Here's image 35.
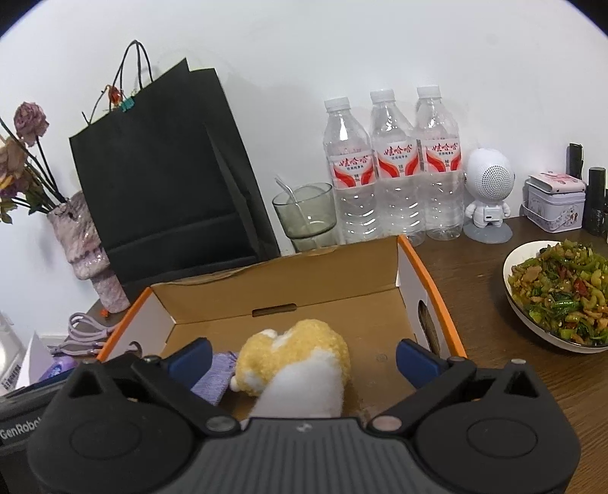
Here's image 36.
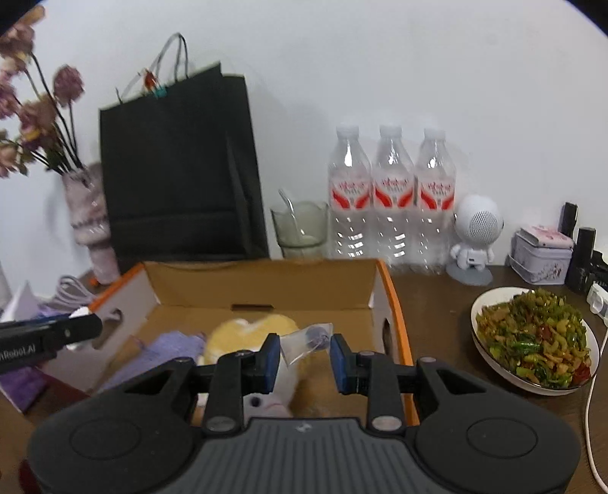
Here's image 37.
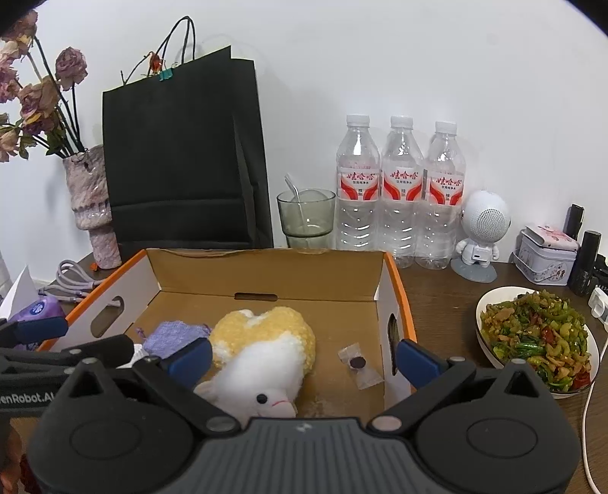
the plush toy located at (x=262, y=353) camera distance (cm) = 19.0
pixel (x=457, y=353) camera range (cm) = 26.4
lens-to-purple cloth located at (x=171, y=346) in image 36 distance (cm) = 28.2
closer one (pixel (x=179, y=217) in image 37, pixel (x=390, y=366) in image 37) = pixel (x=390, y=366) in image 37
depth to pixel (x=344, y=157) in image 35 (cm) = 33.9
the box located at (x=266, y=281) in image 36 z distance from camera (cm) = 34.9
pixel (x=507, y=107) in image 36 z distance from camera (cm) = 31.2
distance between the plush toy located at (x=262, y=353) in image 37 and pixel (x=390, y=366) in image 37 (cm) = 11.4
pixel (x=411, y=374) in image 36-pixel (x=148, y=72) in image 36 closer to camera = pixel (x=411, y=374) in image 36
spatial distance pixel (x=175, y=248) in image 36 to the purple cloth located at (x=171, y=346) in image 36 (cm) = 17.3
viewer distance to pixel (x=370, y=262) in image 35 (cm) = 30.9
